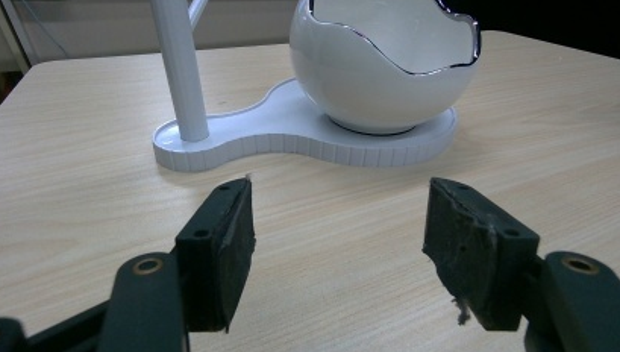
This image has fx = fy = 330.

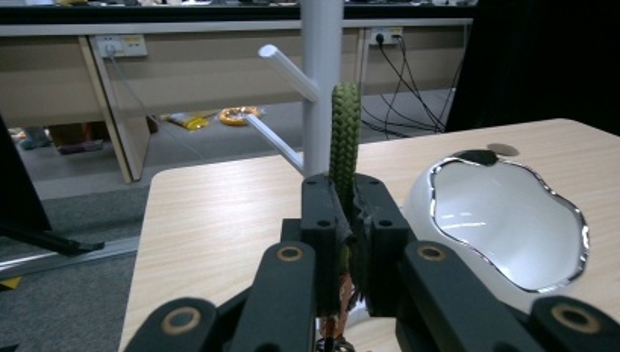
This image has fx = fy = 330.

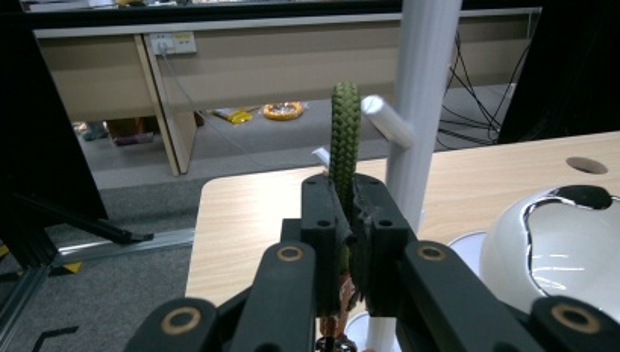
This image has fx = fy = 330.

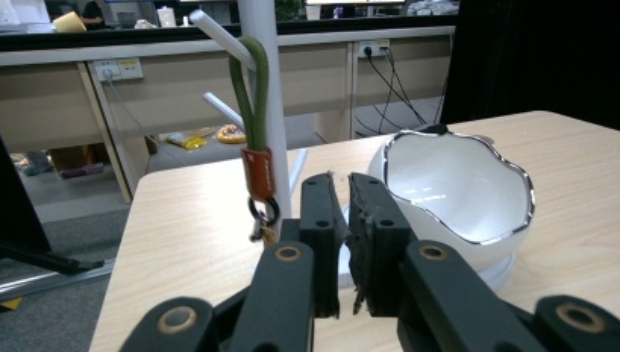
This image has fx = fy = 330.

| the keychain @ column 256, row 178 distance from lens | 20.8 cm |
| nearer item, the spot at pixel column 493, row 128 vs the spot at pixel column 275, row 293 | The spot at pixel column 275, row 293 |
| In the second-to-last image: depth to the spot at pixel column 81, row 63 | 132.2 cm |
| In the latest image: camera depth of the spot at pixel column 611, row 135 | 55.8 cm |
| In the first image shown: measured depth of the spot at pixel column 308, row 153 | 24.3 cm |
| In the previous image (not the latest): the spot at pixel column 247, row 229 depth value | 37.2 cm |
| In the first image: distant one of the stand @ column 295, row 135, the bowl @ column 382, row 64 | The stand |
